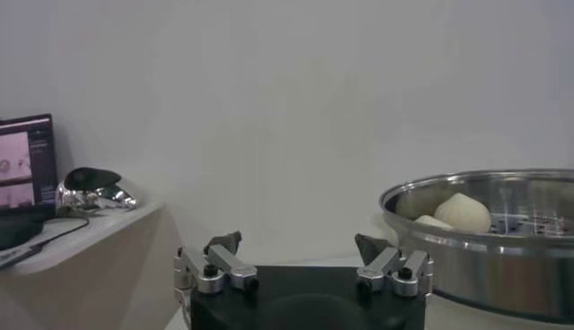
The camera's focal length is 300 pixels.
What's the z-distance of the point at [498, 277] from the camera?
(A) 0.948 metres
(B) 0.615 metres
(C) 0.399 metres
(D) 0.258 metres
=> D
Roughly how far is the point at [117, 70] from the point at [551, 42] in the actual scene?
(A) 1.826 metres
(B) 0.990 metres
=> B
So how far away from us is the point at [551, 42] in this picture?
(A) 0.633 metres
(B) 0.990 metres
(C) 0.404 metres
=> A
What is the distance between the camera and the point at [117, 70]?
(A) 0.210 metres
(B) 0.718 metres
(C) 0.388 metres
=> B
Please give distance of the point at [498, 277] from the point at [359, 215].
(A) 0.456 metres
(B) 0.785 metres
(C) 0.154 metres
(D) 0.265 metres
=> A
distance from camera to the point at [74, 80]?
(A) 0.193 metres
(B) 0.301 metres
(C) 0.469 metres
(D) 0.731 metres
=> D
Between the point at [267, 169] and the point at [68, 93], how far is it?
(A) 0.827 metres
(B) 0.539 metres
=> B
